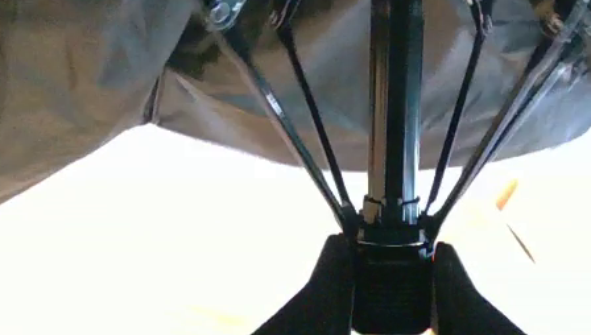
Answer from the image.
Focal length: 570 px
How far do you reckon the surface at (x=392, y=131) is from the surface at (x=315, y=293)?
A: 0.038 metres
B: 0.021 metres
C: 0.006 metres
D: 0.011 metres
A
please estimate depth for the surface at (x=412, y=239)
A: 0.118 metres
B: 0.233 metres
A
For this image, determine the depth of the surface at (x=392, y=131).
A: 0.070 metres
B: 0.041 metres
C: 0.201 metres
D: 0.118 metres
D
